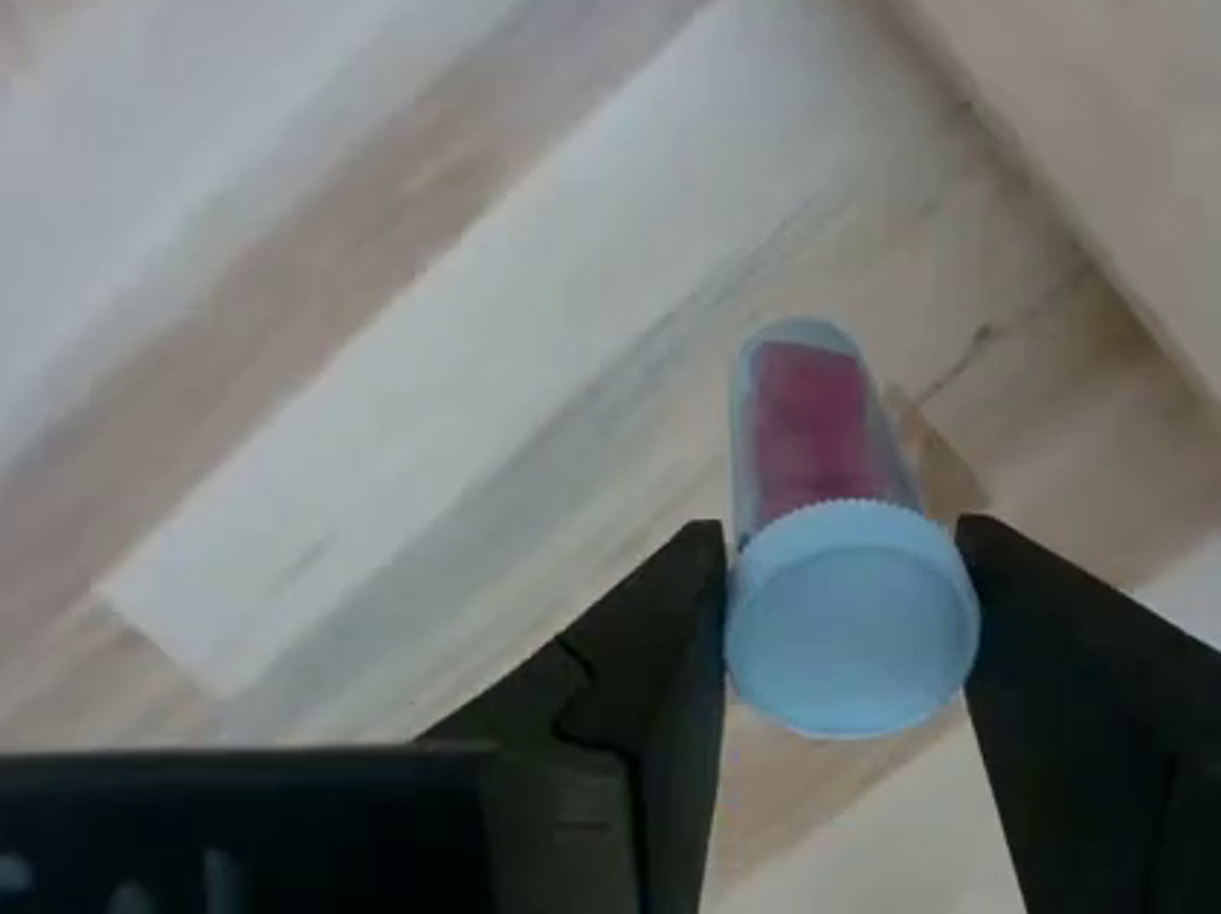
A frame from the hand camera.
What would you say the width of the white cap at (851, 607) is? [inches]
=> 0.9 inches
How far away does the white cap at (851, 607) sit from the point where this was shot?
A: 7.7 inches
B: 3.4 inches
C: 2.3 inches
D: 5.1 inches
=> B: 3.4 inches
